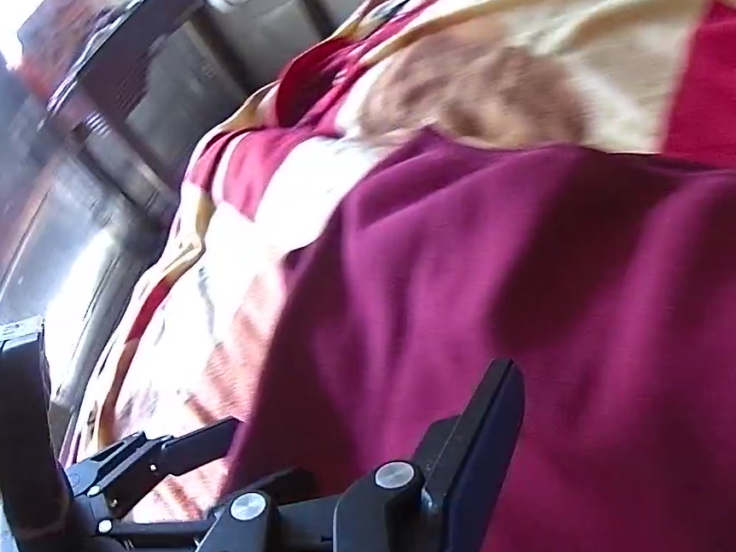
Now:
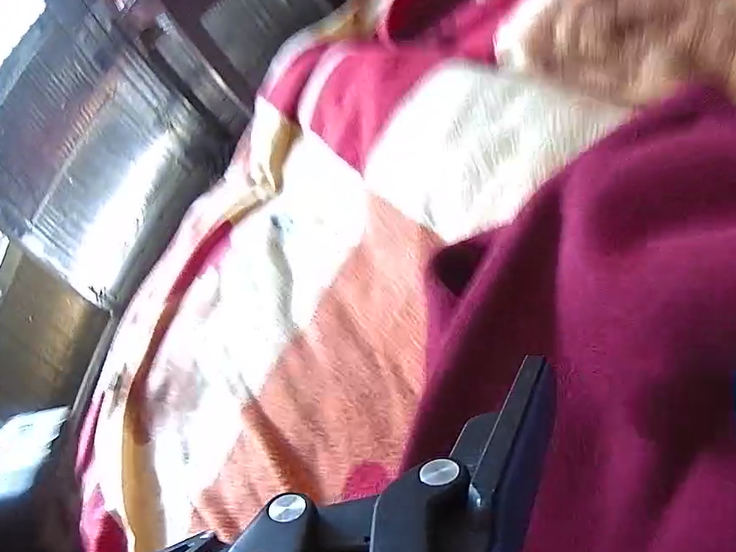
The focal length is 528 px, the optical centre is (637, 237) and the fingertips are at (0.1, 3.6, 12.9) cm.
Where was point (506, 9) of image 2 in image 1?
[349, 89]
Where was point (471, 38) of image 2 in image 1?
[326, 115]
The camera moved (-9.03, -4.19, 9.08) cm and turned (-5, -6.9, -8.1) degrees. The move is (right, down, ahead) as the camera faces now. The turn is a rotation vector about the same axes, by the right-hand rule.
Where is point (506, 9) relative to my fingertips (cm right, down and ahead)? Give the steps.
Same point in image 1: (349, 89)
Lens distortion: too large to triangulate
Estimated depth: about 29.1 cm
Right of the camera: about -7.9 cm
Down from the camera: about -13.7 cm
Offset = (right, down, depth) - fingertips = (-7.9, -13.7, 29.1) - (0.1, 3.6, 12.9) = (-8.0, -17.3, 16.2) cm
Between the fingers? no
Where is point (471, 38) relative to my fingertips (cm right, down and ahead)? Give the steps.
Same point in image 1: (326, 115)
Lens distortion: too large to triangulate
Estimated depth: about 30.0 cm
Right of the camera: about -10.3 cm
Down from the camera: about -12.3 cm
Offset = (right, down, depth) - fingertips = (-10.3, -12.3, 30.0) - (0.1, 3.6, 12.9) = (-10.4, -15.9, 17.1) cm
Between the fingers? no
